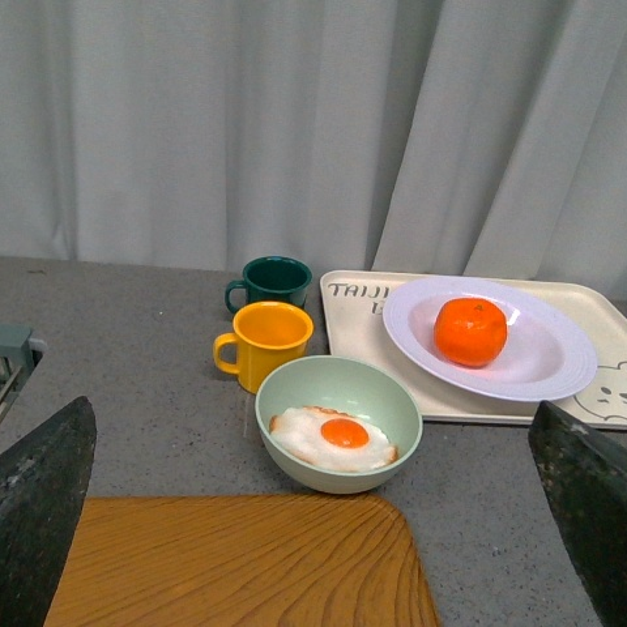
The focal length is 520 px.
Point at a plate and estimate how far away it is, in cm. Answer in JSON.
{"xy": [542, 367], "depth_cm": 57.7}
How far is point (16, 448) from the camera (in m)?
0.081
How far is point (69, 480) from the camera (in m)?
0.087
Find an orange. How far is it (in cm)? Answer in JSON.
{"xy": [470, 331], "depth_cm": 53.8}
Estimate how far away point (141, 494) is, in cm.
41.2
